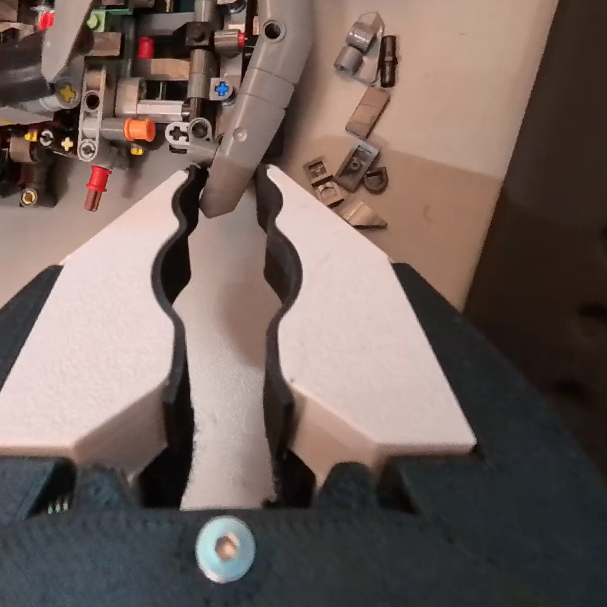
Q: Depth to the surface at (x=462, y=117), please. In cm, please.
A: 15.4
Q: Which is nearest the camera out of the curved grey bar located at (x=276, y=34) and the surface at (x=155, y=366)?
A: surface at (x=155, y=366)
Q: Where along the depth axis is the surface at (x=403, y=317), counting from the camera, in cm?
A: 8.8
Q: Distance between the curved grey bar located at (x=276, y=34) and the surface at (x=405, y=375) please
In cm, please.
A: 10.7
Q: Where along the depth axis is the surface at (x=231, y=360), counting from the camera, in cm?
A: 17.2
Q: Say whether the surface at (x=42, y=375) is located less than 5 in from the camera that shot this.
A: yes
